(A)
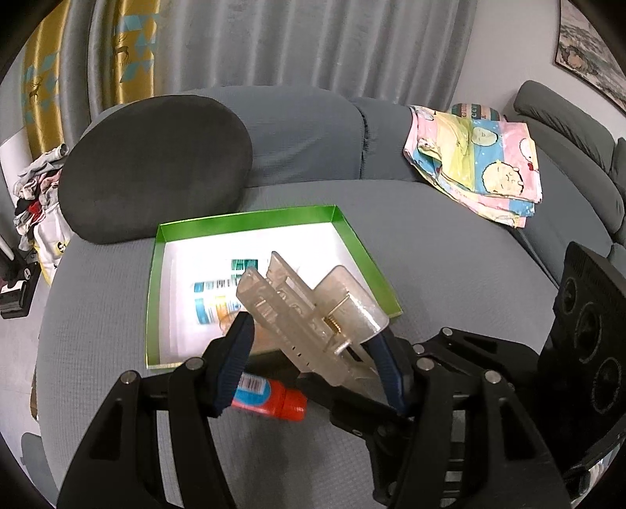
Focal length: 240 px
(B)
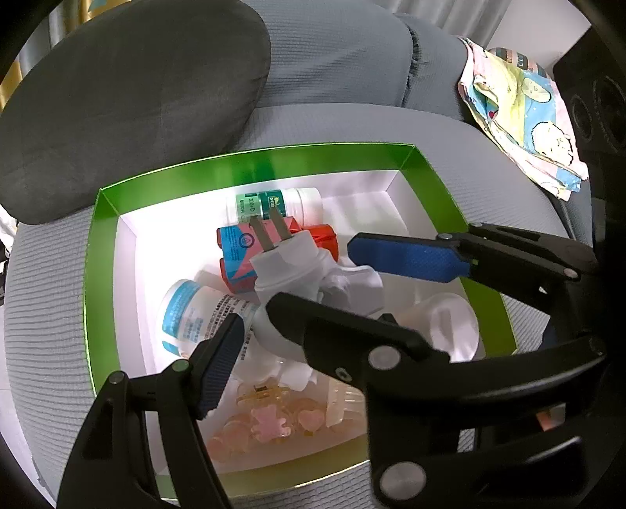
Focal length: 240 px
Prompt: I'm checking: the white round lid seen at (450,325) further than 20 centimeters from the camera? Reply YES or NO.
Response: NO

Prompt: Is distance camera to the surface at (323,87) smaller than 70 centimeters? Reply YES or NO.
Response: YES

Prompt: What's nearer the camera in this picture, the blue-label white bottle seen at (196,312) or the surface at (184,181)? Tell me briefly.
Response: That would be the blue-label white bottle seen at (196,312).

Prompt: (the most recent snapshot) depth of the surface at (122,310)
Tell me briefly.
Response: About 12.3 centimeters from the camera.

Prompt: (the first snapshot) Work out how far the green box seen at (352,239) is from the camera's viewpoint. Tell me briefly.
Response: Its depth is about 32.2 centimeters.

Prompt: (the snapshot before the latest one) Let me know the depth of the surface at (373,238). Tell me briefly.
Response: 42.9 centimeters, roughly.

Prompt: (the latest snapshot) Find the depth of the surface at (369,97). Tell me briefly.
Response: Roughly 37.1 centimeters.

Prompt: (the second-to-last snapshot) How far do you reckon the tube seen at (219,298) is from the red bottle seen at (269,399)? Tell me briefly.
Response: That's roughly 11.8 centimeters.

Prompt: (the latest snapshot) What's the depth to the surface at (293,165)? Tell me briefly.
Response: About 16.7 centimeters from the camera.

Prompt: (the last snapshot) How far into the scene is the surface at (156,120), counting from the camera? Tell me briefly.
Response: I'd estimate 14.5 centimeters.

